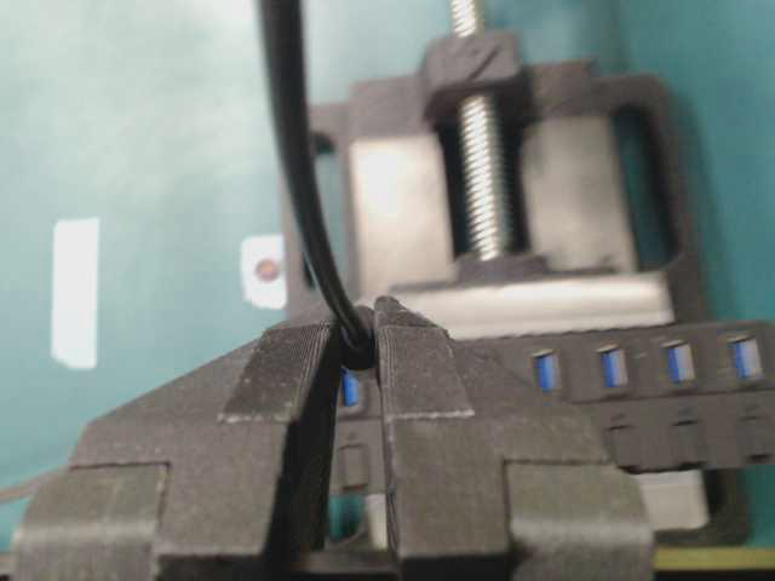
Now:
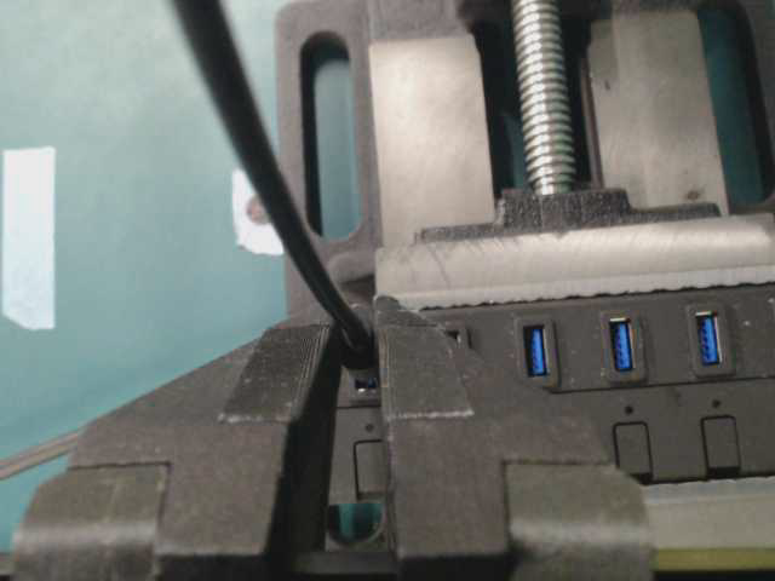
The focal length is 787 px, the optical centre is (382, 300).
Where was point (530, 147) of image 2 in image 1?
[476, 222]
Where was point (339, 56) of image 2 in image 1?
[329, 151]
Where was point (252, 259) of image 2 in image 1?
[257, 312]
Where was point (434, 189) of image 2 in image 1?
[404, 254]
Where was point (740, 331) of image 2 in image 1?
[635, 362]
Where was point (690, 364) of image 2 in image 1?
[597, 387]
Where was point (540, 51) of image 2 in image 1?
[487, 147]
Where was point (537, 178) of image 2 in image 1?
[481, 246]
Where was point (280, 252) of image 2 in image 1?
[281, 303]
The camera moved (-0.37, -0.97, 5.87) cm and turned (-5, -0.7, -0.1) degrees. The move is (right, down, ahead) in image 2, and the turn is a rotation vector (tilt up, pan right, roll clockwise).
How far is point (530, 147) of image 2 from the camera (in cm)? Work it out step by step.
In image 1: (476, 222)
Lens distortion: small
Without the rotation = (476, 222) rotated by (5, 0.7, 0.1) degrees = (487, 152)
Parallax in x = 487 - 530 = -43 px
Pixels from centre = 487 - 382 = 105 px
Depth = (focal length * move right - pixels from centre * move ahead) / parallax = (787 * (-0.37) - 105 * 5.87) / (-43) = (-291.19 - 616.35) / (-43) = -907.54 / (-43) = 21.1 cm
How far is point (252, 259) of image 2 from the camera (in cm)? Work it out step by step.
In image 1: (257, 312)
Lens distortion: small
Without the rotation = (257, 312) rotated by (5, 0.7, 0.1) degrees = (267, 243)
Parallax in y = 243 - 259 = -16 px
Pixels from centre = 243 - 300 = -57 px
Depth = (focal length * move down - pixels from centre * move ahead) / parallax = (787 * (-0.97) - (-57) * 5.87) / (-16) = (-763.39 - (-334.59)) / (-16) = -428.8 / (-16) = 26.8 cm
